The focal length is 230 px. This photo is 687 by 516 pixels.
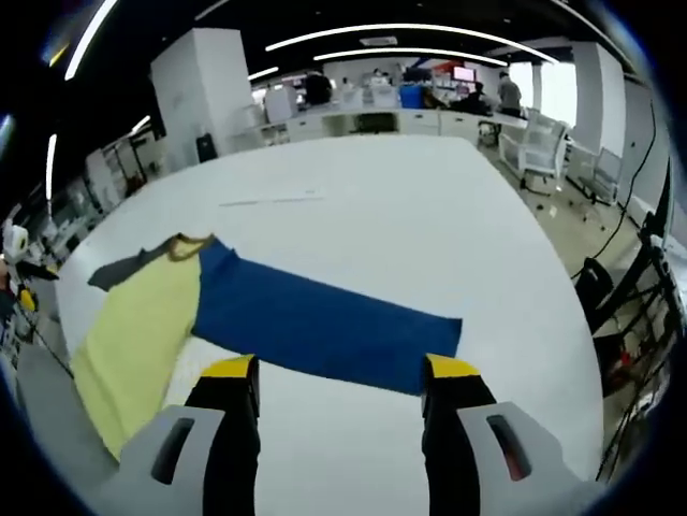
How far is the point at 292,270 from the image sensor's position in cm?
30.9

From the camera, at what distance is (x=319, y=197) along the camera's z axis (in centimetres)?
47.0

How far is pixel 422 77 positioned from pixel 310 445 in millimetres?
6080

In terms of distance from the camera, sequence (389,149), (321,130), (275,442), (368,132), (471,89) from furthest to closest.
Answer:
(471,89), (368,132), (321,130), (389,149), (275,442)

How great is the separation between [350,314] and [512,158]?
1995 mm

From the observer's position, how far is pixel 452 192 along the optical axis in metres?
0.42

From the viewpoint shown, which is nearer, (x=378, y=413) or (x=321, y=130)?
(x=378, y=413)

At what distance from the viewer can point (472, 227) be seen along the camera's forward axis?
0.33 m

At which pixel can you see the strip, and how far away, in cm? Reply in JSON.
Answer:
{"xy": [274, 199], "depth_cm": 49.9}

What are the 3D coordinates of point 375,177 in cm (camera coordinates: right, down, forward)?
(8.4, -19.1, 51.0)

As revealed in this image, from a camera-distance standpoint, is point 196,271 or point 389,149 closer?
point 196,271

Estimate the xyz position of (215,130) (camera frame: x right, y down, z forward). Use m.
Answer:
(-1.547, -1.597, 2.207)

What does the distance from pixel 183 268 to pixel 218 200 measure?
0.30 metres

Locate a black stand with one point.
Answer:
(612, 290)

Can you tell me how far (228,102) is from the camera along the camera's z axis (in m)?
2.25

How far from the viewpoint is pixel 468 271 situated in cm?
26.0

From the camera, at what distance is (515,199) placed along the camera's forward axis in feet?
1.25

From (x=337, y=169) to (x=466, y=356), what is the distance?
0.55 meters

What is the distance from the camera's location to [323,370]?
196mm

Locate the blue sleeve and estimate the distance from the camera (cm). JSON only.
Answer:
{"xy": [322, 323], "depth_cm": 23.7}
